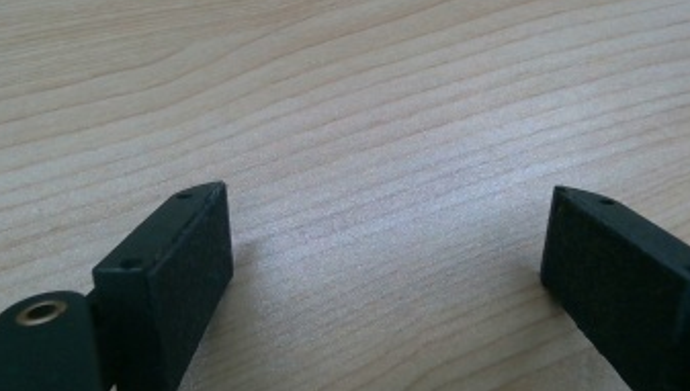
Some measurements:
Input: Going by depth from the camera, is the spot at (545, 111) the nearer one relative to the spot at (369, 338)? (Y/N)
Output: N
Input: distance from camera to the spot at (668, 117)?
Output: Estimated at 184 millimetres.
Input: Looking at this photo, what's the depth of the spot at (504, 381)?
Output: Maybe 144 millimetres.
